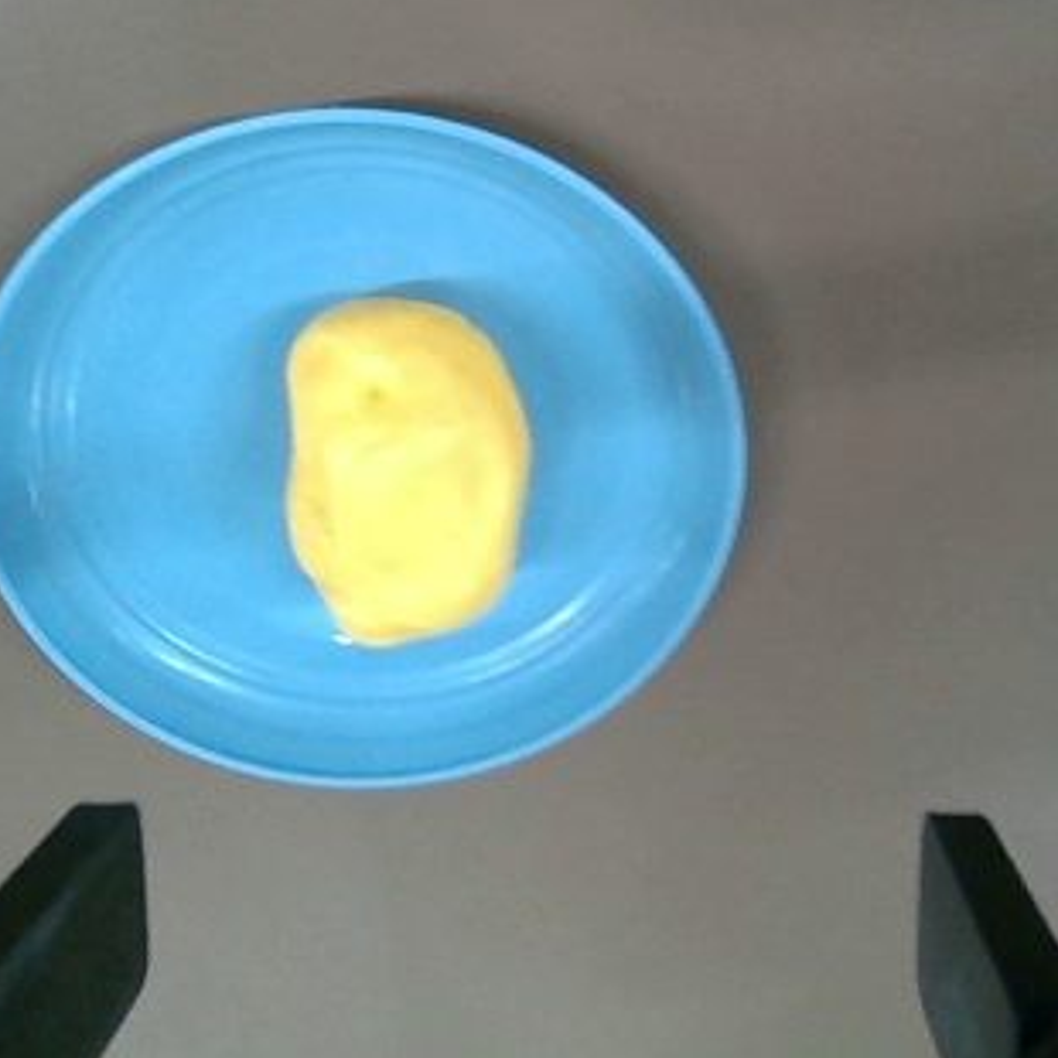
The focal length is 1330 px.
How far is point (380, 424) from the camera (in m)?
0.312
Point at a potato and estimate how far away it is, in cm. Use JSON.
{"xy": [407, 414], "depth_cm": 31.3}
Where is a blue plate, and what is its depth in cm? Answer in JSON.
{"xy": [127, 414], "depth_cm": 34.7}
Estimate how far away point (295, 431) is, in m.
0.323
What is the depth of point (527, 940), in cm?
43.9
